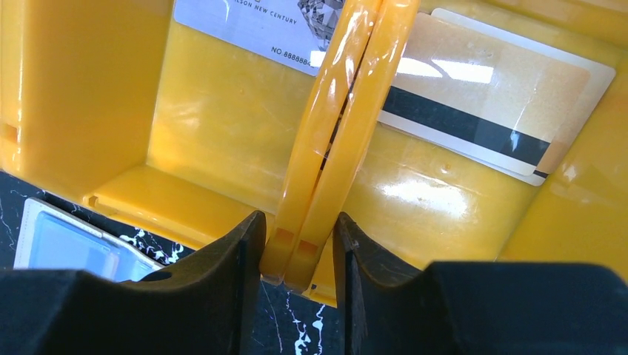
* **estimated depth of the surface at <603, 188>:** 5 inches
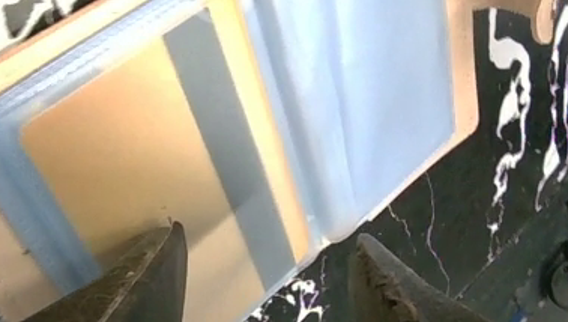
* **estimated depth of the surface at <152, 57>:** 5 inches
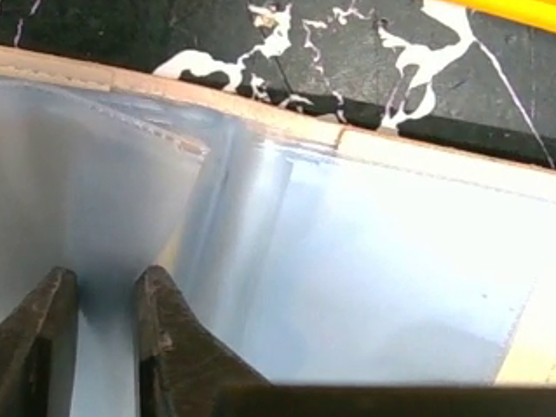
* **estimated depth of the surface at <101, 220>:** 6 inches
